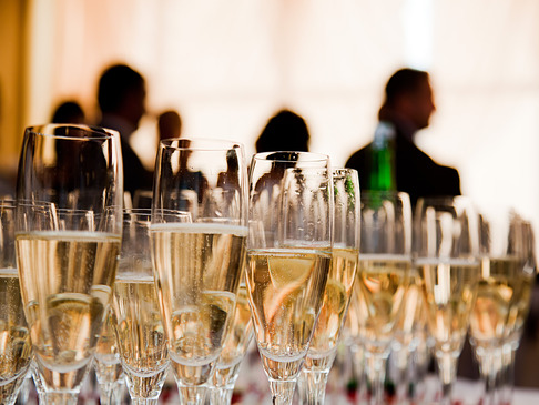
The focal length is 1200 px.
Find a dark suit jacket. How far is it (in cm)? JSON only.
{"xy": [410, 171], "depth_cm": 465.9}
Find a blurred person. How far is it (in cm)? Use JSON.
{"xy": [406, 125], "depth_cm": 492.4}
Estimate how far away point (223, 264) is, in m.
1.793
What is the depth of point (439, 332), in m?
2.395
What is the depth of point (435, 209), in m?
2.461
